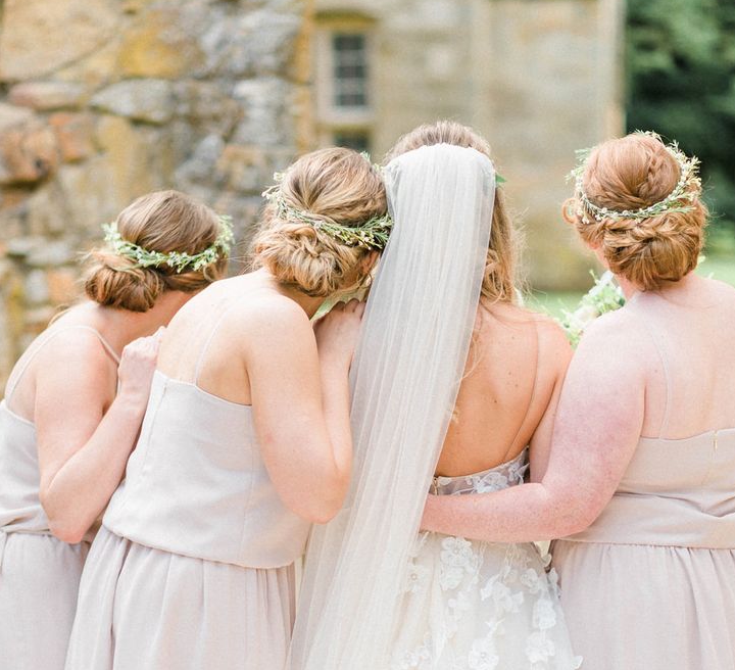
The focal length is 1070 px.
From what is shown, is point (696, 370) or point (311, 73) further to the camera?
point (311, 73)

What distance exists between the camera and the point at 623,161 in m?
2.80

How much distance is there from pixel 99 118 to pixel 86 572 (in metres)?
3.22

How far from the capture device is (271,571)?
2.77 m

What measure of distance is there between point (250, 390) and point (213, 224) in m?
0.82

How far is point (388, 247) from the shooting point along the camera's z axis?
276 centimetres

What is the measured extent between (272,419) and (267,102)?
134 inches

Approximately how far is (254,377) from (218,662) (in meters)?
0.73

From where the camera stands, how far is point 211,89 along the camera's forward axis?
5.61 m

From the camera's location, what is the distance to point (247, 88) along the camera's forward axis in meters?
5.62

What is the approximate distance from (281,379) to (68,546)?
1.00m

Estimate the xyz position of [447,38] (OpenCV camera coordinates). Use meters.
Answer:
(1.27, -4.71, 17.03)

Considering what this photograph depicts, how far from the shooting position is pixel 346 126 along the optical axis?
1834 cm

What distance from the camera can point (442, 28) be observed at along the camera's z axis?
17.0 meters

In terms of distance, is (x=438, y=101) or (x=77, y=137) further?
(x=438, y=101)

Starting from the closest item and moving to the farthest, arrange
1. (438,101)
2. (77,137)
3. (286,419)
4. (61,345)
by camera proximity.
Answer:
(286,419), (61,345), (77,137), (438,101)

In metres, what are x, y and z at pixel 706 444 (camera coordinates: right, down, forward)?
(0.86, 0.28, 2.73)

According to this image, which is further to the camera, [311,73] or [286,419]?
[311,73]

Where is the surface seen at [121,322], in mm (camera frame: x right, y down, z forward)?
(-725, -38, 3152)

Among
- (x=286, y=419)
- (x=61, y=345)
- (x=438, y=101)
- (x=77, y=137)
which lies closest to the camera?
(x=286, y=419)

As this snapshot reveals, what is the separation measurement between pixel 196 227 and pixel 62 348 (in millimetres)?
532

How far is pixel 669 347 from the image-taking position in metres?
2.70

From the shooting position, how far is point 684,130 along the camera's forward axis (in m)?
26.3
